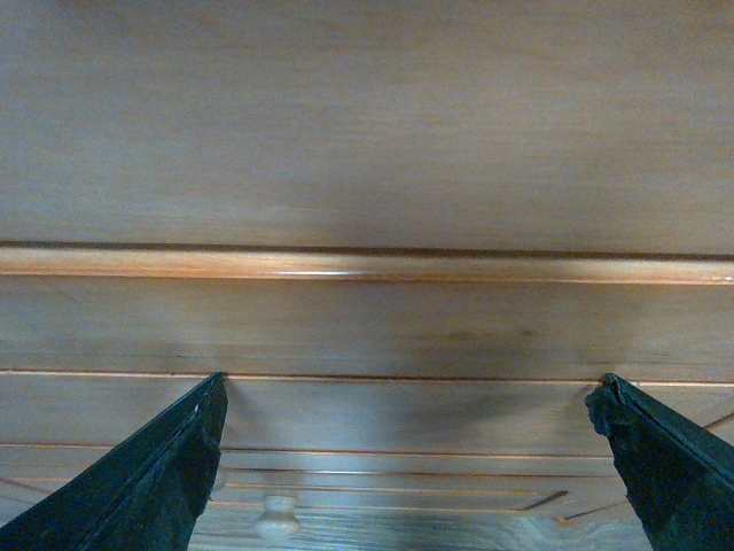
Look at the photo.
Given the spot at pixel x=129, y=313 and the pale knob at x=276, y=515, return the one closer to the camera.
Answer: the spot at pixel x=129, y=313
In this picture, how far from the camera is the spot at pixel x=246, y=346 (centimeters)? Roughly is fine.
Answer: 9 cm
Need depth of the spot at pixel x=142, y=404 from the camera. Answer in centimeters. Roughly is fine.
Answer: 11 cm
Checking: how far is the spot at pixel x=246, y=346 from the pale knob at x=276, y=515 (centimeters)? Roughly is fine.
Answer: 18 cm
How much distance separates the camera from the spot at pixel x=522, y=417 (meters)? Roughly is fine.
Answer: 0.12 m
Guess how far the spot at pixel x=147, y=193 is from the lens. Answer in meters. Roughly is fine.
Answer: 0.06 m
